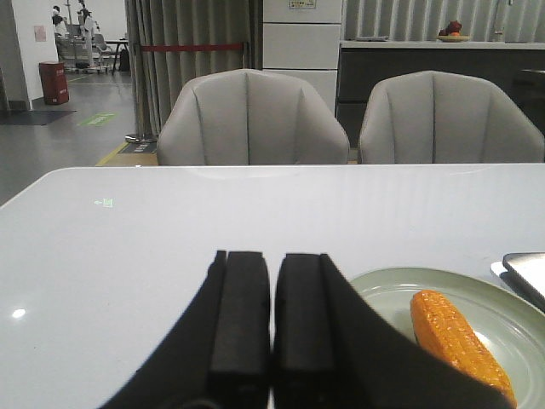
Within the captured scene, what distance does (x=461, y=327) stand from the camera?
337 mm

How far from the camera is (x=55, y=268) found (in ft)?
1.629

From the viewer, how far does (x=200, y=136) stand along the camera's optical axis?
108.1 centimetres

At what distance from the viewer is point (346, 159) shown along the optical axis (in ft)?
3.512

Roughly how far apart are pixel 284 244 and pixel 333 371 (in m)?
0.481

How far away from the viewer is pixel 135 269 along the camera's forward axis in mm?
495

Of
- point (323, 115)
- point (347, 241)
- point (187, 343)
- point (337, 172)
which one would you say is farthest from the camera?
point (323, 115)

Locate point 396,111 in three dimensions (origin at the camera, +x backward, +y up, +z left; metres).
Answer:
(-1.158, 0.206, -0.341)

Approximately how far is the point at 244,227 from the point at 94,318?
0.245 meters

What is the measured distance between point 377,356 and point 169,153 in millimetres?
979

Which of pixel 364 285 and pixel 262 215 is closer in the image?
pixel 364 285

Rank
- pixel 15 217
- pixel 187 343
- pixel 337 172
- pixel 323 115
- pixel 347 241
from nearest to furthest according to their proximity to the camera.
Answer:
pixel 187 343 < pixel 347 241 < pixel 15 217 < pixel 337 172 < pixel 323 115

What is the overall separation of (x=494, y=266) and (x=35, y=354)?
0.466 metres

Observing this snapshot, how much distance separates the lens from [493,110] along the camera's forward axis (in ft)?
3.726

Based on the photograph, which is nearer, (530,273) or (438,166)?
(530,273)

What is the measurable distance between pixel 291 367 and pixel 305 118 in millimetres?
1053

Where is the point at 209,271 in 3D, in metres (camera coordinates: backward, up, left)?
(-0.106, -0.022, 0.016)

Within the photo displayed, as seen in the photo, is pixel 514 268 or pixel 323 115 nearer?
pixel 514 268

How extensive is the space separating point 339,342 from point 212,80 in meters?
1.101

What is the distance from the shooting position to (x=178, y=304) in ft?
1.420

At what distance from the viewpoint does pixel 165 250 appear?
539mm

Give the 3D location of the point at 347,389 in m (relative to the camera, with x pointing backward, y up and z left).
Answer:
(-0.071, -0.034, -0.012)

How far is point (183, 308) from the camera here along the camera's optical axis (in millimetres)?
427
